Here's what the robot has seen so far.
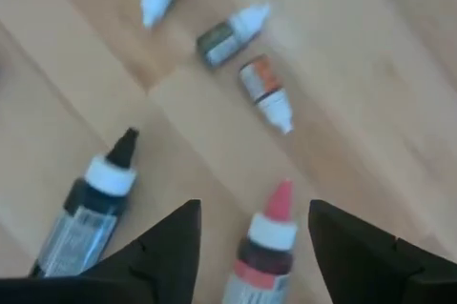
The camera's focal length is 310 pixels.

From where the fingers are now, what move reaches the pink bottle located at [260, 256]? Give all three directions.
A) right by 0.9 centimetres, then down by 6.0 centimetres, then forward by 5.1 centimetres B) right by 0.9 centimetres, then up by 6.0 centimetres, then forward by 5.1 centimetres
A
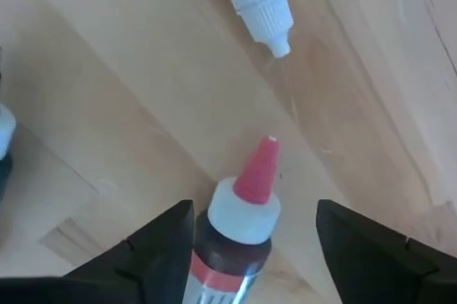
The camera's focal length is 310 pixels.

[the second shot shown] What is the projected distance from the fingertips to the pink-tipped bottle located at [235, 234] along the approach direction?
0.6 centimetres.
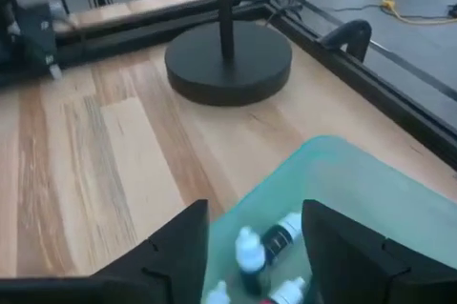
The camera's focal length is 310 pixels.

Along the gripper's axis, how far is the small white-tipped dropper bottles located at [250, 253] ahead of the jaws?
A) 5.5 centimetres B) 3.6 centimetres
A
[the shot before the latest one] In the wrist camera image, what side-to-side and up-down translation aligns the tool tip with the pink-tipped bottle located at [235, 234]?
Left by 0.7 centimetres, then down by 1.4 centimetres.
